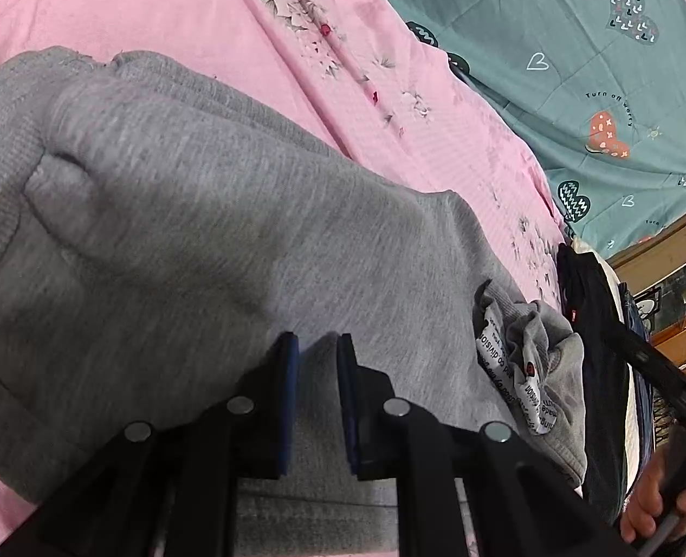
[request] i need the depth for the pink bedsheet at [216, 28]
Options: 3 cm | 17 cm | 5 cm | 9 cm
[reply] 17 cm
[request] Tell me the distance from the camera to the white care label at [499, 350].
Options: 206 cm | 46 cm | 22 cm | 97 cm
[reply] 22 cm
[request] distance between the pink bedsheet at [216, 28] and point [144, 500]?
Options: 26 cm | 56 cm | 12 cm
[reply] 26 cm
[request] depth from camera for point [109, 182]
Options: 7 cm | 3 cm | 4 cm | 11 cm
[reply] 7 cm
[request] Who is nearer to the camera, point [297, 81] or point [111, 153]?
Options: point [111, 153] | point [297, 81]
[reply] point [111, 153]
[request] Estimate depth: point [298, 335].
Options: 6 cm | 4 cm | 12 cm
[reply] 12 cm
